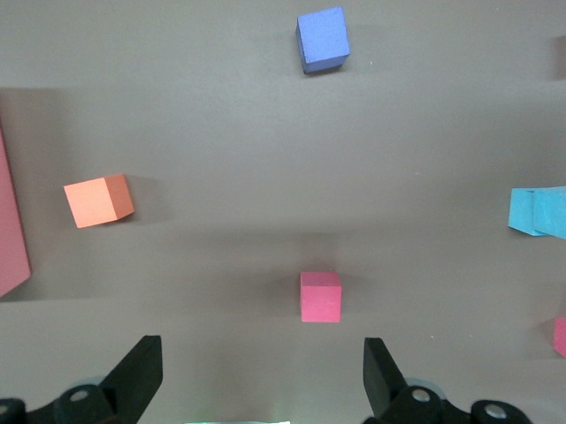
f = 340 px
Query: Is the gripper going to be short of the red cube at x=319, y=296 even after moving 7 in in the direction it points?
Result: yes
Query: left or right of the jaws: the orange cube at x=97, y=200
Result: left
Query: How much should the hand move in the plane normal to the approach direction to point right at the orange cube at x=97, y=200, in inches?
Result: 10 left and 2 up
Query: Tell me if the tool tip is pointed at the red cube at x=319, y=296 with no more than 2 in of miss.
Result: no
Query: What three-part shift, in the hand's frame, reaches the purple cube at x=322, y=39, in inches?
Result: 2 right, 10 up and 12 forward
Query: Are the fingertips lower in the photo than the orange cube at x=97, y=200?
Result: yes
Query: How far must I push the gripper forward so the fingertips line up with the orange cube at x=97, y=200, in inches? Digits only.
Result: 13
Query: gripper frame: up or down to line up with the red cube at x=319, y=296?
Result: down
